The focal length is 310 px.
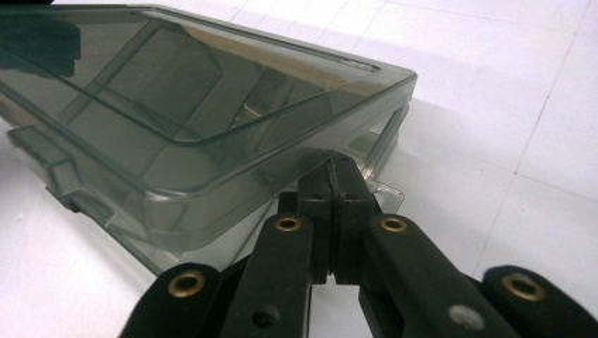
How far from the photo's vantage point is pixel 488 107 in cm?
17.3

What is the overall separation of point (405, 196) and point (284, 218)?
0.104 m

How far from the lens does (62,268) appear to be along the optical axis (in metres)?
0.196

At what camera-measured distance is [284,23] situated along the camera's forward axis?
0.812 feet

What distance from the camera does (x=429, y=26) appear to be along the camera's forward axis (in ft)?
0.688

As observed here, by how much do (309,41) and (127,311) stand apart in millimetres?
214

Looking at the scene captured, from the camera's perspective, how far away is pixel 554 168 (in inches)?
5.93

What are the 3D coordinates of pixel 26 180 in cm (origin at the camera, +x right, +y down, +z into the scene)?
(-21.5, 1.0, 24.0)

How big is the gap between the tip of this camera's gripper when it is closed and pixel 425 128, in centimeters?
9.6

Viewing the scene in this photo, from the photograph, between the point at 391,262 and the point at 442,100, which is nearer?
the point at 391,262

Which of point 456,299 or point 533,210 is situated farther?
point 533,210

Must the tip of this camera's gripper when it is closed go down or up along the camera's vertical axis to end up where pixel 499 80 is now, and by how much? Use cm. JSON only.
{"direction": "up", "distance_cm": 5.8}

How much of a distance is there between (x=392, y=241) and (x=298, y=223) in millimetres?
23

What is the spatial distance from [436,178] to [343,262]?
0.103 m

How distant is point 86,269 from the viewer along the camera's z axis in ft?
0.627

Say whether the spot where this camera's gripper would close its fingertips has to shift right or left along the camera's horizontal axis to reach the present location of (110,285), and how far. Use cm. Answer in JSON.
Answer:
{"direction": "left", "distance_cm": 12.1}

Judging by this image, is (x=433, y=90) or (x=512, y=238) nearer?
(x=512, y=238)

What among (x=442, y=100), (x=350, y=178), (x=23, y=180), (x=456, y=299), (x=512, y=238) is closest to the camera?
(x=456, y=299)

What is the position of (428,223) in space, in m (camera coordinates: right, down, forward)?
(0.065, 0.027, 0.154)

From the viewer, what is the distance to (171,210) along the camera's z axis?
7.0 centimetres

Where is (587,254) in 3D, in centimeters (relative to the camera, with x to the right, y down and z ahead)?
(12.6, 3.7, 13.3)

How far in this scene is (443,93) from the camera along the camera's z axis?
0.603 feet

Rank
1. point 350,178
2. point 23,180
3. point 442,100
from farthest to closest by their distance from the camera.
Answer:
point 23,180 → point 442,100 → point 350,178

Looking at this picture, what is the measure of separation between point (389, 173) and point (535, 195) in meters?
0.069

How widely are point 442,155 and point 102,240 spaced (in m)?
0.215

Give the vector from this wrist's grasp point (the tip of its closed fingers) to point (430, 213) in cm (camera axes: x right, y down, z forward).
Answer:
(5.9, 1.6, 4.4)

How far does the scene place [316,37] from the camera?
0.756ft
